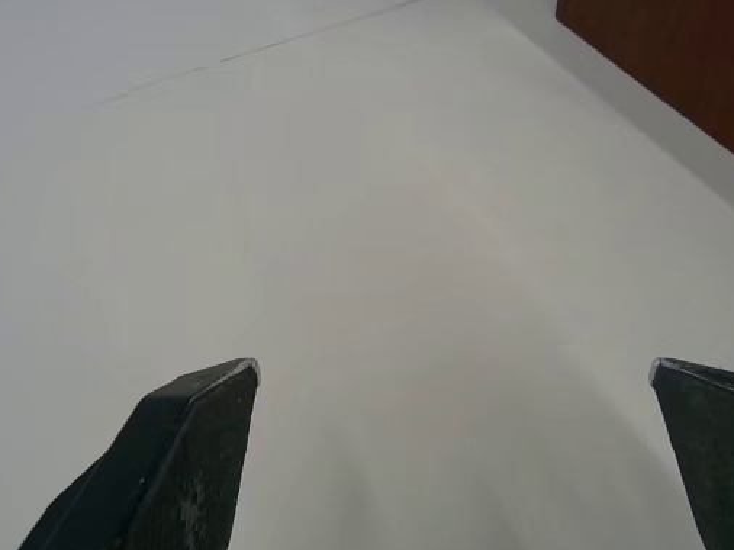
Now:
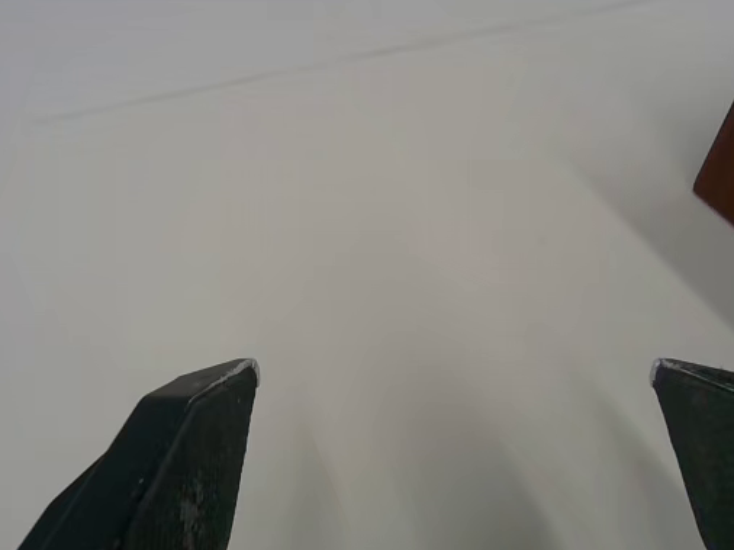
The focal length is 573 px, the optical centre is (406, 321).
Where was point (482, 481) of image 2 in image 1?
[539, 358]
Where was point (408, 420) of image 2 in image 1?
[474, 316]
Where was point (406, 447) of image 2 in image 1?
[475, 337]
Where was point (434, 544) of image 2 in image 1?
[507, 406]
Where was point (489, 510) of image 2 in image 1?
[548, 378]
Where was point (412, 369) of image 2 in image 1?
[472, 277]
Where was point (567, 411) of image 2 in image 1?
[604, 300]
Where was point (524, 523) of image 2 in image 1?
[576, 386]
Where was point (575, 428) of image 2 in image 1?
[611, 313]
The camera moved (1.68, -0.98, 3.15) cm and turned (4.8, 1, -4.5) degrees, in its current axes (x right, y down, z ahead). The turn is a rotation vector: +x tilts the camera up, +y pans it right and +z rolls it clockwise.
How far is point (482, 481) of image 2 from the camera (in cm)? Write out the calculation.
In image 1: (539, 358)
Lens distortion: small
Without the rotation = (539, 358) rotated by (-4.8, -1, 4.5) degrees = (525, 416)
Parallax in y = 416 - 481 = -65 px
Pixels from centre = 416 - 321 = 95 px
Depth = (focal length * move down - pixels from centre * move ahead) / parallax = (573 * (-0.98) - 95 * 3.15) / (-65) = (-561.54 - 299.25) / (-65) = -860.79 / (-65) = 13.2 cm
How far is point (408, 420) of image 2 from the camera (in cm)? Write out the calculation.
In image 1: (474, 316)
Lens distortion: small
Without the rotation = (474, 316) rotated by (-4.8, -1, 4.5) degrees = (462, 369)
Parallax in x = 462 - 408 = 54 px
Pixels from centre = 462 - 406 = 56 px
Depth = (focal length * move right - pixels from centre * move ahead) / parallax = (573 * 1.68 - 56 * 3.15) / 54 = (962.64 - 176.4) / 54 = 786.24 / 54 = 14.6 cm
